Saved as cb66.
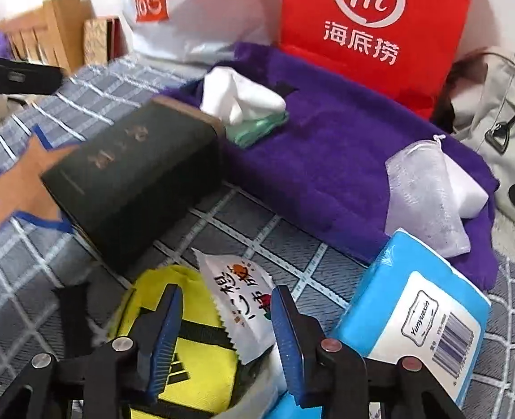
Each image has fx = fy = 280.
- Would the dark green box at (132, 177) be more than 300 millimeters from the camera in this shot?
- No
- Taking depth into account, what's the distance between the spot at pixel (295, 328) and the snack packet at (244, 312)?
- About 52 millimeters apart.
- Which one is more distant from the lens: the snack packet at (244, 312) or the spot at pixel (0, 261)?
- The spot at pixel (0, 261) sits farther back.
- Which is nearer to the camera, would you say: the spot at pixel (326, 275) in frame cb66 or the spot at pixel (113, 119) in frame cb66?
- The spot at pixel (326, 275) in frame cb66 is in front.
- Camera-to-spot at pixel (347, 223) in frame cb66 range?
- Maybe 178 millimeters.
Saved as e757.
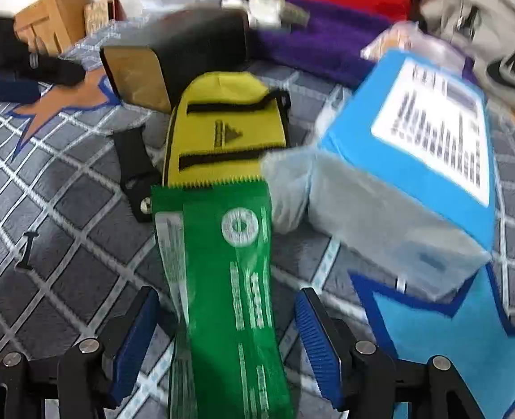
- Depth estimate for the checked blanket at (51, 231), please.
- Somewhere near 142 millimeters.
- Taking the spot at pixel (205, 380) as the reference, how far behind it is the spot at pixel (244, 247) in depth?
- That's about 24 millimeters.
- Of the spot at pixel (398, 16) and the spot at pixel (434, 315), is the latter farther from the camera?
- No
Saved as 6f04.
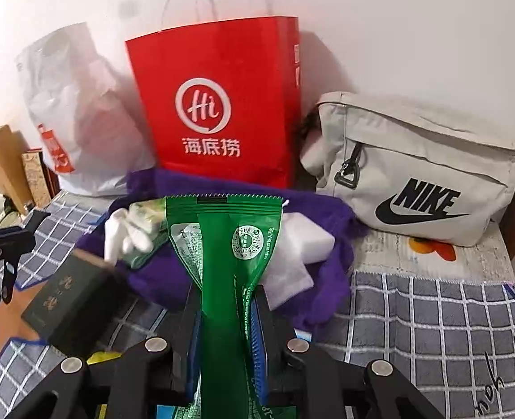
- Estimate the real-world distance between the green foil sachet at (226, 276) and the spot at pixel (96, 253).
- They're about 317 millimeters apart.
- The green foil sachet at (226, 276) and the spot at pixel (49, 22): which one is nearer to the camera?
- That's the green foil sachet at (226, 276).
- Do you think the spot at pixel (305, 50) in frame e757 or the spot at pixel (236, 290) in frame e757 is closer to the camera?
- The spot at pixel (236, 290) in frame e757 is closer to the camera.
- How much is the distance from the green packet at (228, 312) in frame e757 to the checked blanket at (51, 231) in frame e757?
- They're about 130 millimeters apart.
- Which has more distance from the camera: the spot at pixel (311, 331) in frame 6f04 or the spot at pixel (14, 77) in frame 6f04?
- Farther: the spot at pixel (14, 77) in frame 6f04
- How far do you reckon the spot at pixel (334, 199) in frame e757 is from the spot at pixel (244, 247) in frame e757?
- Close to 45 millimeters.
